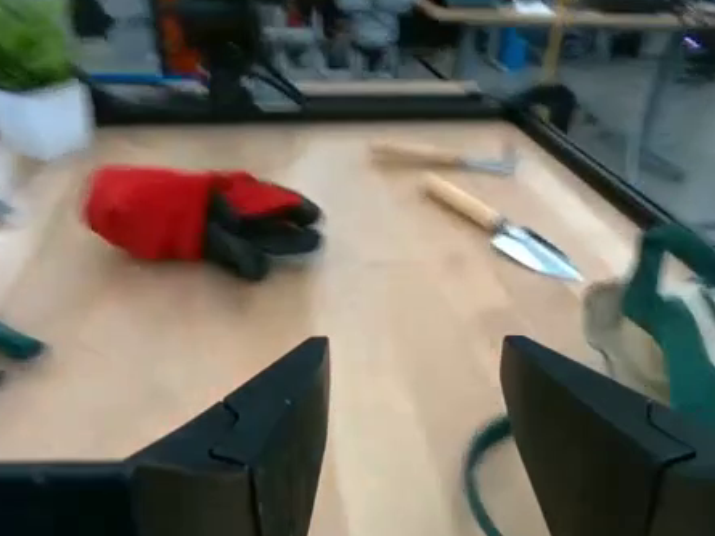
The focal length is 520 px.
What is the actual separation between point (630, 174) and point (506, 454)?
9.163ft

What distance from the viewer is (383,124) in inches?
25.47

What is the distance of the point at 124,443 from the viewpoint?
0.822 ft

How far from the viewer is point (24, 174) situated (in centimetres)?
49.1

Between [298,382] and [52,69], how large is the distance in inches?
20.33

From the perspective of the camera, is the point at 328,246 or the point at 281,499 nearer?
the point at 281,499

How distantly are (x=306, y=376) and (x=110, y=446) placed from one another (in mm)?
211

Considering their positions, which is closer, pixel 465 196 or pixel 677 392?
pixel 677 392

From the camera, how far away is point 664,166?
2.771m

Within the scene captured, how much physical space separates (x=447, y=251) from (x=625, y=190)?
0.196 m

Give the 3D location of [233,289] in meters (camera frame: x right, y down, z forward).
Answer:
(-0.084, 0.015, 0.356)

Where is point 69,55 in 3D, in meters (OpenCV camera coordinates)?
(-0.271, -0.200, 0.489)

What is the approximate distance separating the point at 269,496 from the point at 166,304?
29.8cm

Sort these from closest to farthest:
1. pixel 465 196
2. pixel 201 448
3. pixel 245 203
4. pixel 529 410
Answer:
pixel 201 448, pixel 529 410, pixel 245 203, pixel 465 196

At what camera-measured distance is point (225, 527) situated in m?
0.051

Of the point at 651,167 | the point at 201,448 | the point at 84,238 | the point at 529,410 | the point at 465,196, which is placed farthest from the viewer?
the point at 651,167

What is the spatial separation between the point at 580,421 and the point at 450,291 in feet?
0.961

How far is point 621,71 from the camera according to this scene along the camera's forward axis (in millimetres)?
3554

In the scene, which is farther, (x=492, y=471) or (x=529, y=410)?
(x=492, y=471)

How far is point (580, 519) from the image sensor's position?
0.246ft

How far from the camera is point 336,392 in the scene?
0.931 ft

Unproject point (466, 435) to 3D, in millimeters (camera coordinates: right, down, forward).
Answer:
(55, 85, 262)

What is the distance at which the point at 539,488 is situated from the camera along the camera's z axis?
0.089 m
